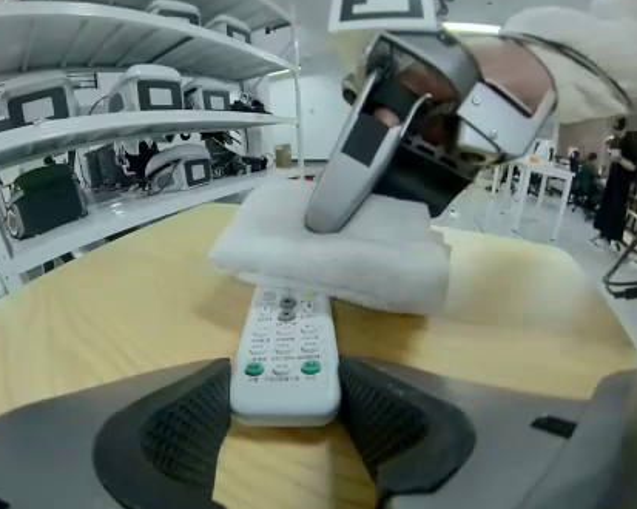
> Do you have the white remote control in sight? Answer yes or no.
Yes.
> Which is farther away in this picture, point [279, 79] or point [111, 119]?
Point [279, 79] lies farther out.
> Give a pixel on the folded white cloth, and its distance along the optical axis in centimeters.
[337, 253], 13.7 centimetres
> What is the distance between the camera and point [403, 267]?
Its depth is about 12.9 centimetres.
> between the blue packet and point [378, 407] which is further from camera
I don't see a blue packet.
